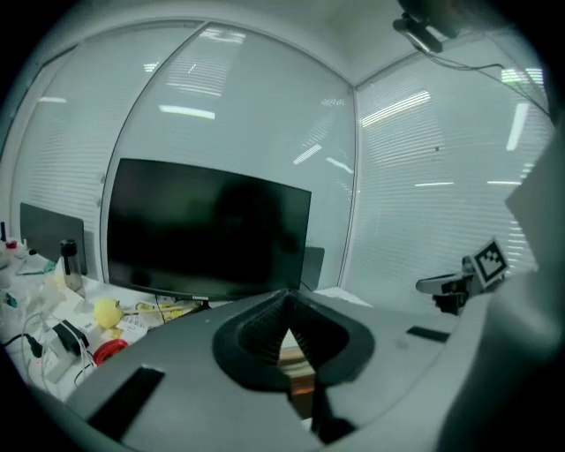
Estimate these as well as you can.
How far is the black monitor at column 207, row 229 to the spot at pixel column 370, row 175? Use centimetres. Leave out the unit.
87.3

What depth does the camera see the black monitor at column 207, row 229 at? Use centimetres. Leave out the unit.
31.9

What's the length of the vector from the spot at pixel column 227, row 126 to the spot at pixel column 278, row 312? Use centimetres. Leave out the unit.
64.1

Now find how far the spot at pixel column 304, row 139 is from the spot at pixel column 216, row 194. Use centimetres. Leave out the unit.
53.4

How long would a straight line from the spot at pixel column 365, row 294 to the spot at pixel column 313, row 209 be? Use centimetres. Leave out the unit.
55.6

Say the depth of the spot at pixel column 365, row 294. Use centimetres. Leave out the unit.
63.1

